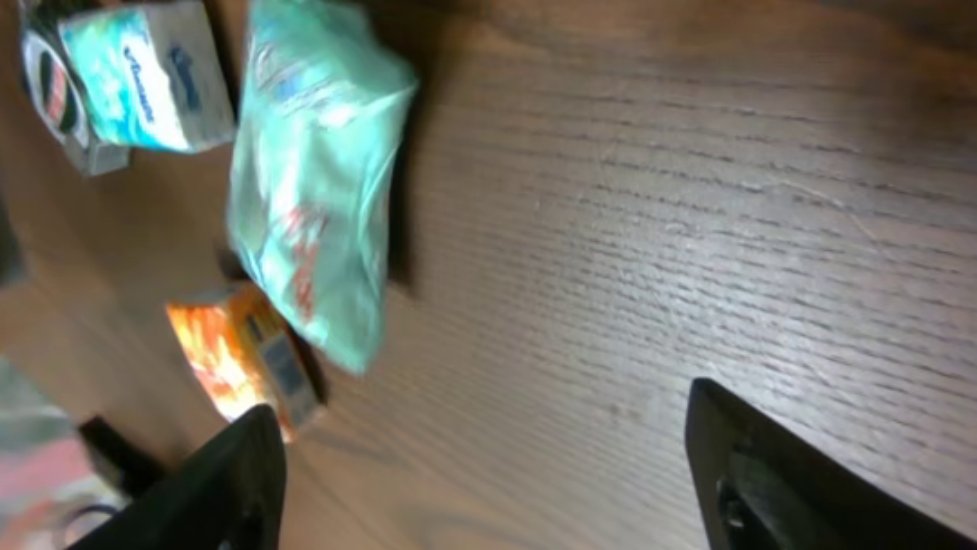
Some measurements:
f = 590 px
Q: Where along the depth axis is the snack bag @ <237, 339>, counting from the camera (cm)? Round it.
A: It's about 25 cm away.
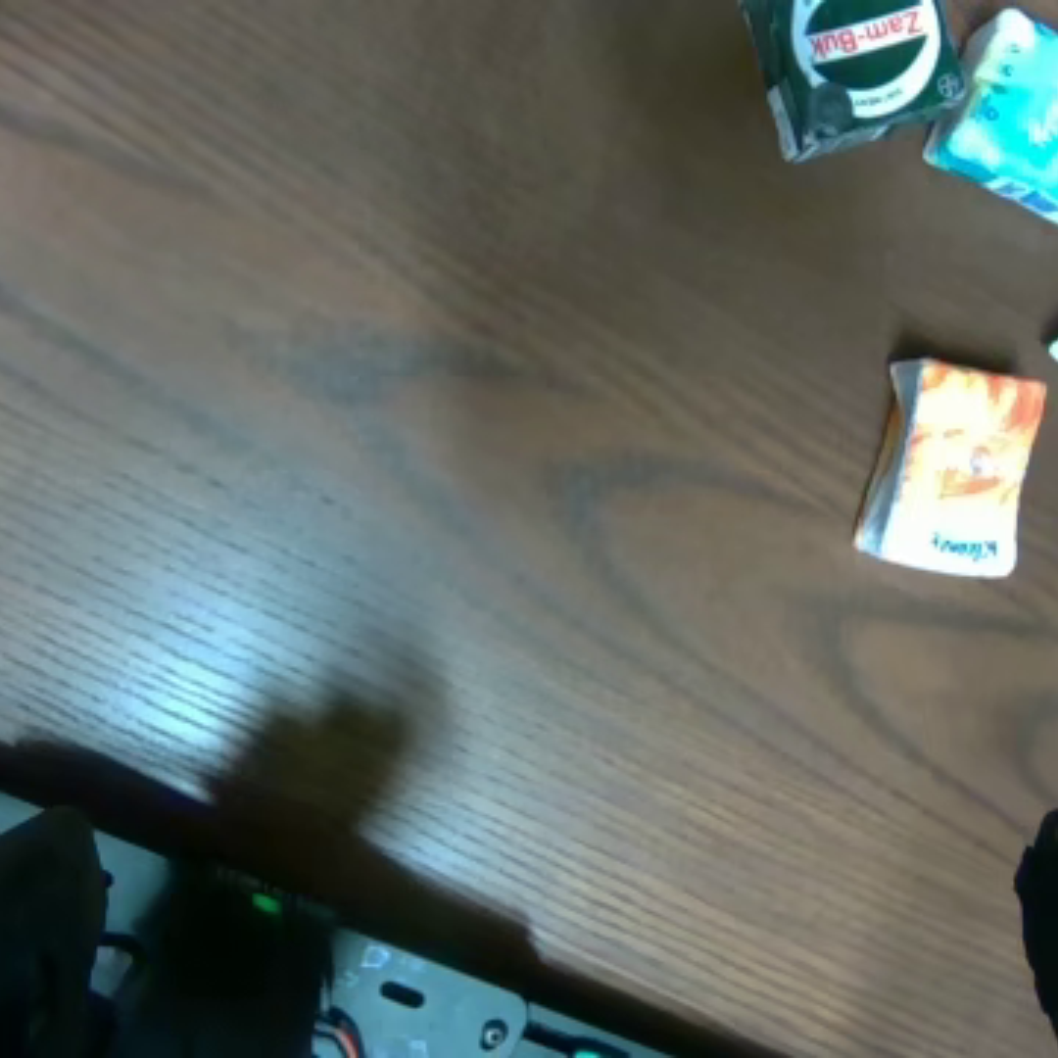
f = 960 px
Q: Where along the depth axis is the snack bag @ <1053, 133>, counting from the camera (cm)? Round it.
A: It's about 34 cm away.
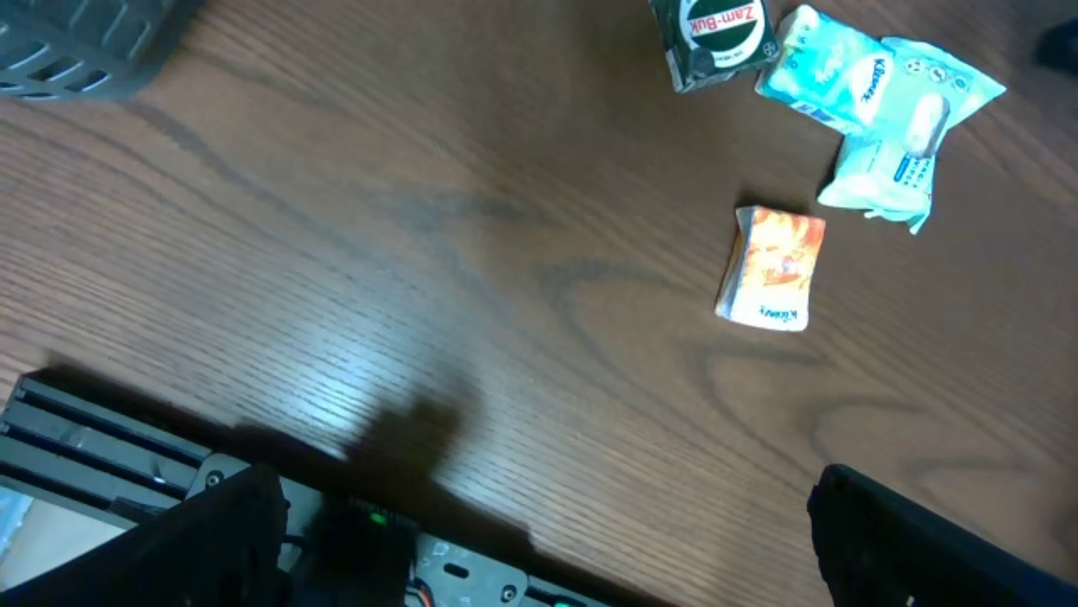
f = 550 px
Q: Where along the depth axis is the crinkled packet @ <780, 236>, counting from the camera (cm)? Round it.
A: It's about 34 cm away.
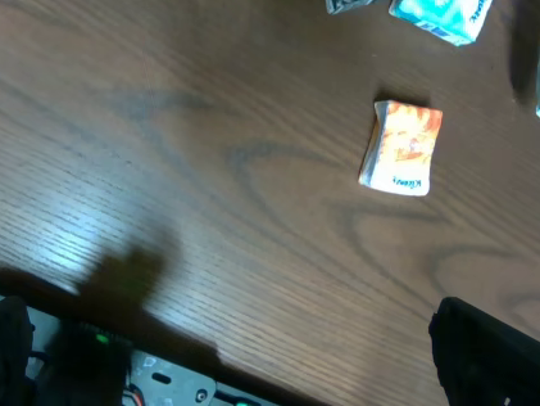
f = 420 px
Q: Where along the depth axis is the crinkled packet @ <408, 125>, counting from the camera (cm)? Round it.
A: It's about 34 cm away.
